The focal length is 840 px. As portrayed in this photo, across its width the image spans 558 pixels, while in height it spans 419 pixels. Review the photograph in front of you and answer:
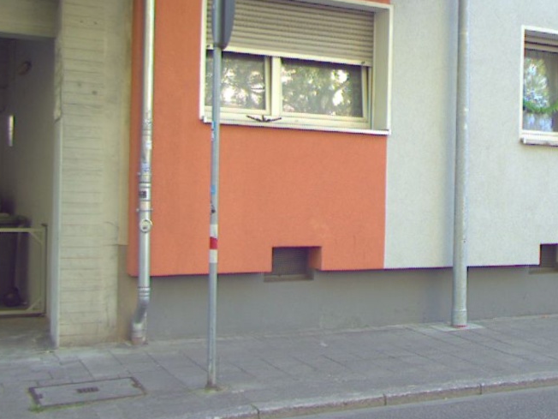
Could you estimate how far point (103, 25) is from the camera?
8.08 metres

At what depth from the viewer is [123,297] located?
826cm

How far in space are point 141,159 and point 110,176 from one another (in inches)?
15.4

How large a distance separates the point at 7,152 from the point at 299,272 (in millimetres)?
5290

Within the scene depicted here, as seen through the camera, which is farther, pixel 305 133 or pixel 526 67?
pixel 526 67

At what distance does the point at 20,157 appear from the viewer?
1111 cm

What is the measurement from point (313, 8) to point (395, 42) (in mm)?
963

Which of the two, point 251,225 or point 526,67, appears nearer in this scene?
point 251,225

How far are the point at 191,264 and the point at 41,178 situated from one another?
2.39 m

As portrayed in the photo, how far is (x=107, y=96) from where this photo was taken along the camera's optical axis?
8.11m

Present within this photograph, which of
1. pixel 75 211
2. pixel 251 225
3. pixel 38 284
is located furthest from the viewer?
pixel 38 284

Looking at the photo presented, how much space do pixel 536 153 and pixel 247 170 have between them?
379cm

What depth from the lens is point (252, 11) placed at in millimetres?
8788

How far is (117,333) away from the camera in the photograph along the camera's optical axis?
26.9 ft

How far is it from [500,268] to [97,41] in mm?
5337

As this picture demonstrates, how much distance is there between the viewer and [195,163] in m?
8.31

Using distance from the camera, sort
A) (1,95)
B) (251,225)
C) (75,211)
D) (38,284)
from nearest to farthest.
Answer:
(75,211), (251,225), (38,284), (1,95)

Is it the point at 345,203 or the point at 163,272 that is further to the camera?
the point at 345,203

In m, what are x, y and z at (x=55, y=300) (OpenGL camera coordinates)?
(-2.04, -0.80, -7.95)

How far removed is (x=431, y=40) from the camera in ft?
30.8

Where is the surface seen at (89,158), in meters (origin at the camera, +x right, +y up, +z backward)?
(-1.75, 0.46, -8.04)

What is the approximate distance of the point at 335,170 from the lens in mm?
8936

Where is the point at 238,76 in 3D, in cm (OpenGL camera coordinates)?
(-41, 134, -889)
